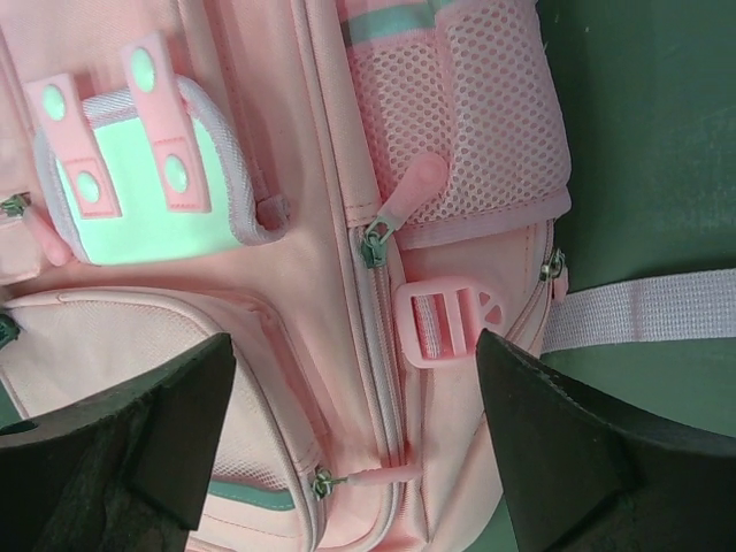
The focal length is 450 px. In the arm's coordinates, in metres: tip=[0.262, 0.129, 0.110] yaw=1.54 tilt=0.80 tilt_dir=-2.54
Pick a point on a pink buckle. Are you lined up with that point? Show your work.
Pink buckle: pixel (442, 322)
Spot straight below the gripper: (385, 323)
Error right in the image ≈ 0.017 m
Error up in the image ≈ 0.000 m
Image right, in the arm's axes = (cos(yaw), sin(yaw)) = (cos(1.54), sin(1.54)) = (0.031, 1.000)
Image up, in the arm's axes = (-sin(yaw), cos(yaw)) = (-1.000, 0.031)
Move = error right * image right + error up * image up = 0.017 * (0.031, 1.000) + 0.000 * (-1.000, 0.031) = (0.001, 0.017) m
Target = tip + move = (0.262, 0.129) + (0.001, 0.017) = (0.263, 0.146) m
Length of the move = sqrt(0.001^2 + 0.017^2) = 0.017 m
Lined up (within 0.02 m)? 0.017 < 0.02, so yes
